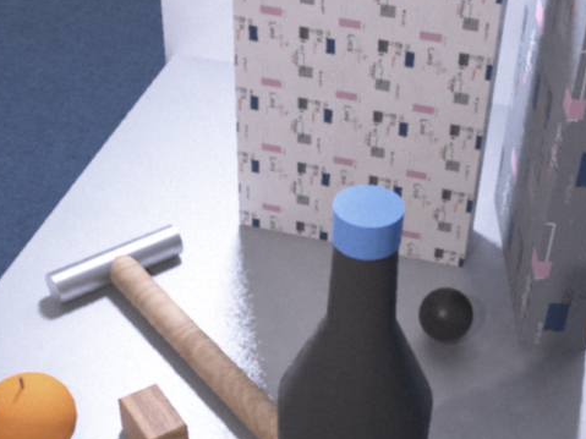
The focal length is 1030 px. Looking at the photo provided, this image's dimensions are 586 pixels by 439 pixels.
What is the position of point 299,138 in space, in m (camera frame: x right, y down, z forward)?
(0.005, -0.066, 0.841)

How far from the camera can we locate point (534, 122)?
2.535 ft

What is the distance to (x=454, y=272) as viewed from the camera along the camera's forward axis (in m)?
0.86

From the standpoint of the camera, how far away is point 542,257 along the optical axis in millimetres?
733

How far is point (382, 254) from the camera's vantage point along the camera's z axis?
42.7 cm

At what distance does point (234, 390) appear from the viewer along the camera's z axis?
0.72 m

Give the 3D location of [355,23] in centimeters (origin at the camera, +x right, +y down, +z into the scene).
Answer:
(4.6, -14.5, 76.6)

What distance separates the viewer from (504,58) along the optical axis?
1055 mm

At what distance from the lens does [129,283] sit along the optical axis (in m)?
0.81

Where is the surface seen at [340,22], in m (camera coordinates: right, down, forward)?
(0.036, -0.146, 0.769)

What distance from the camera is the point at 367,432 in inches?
18.29

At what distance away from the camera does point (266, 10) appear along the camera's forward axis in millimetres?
782
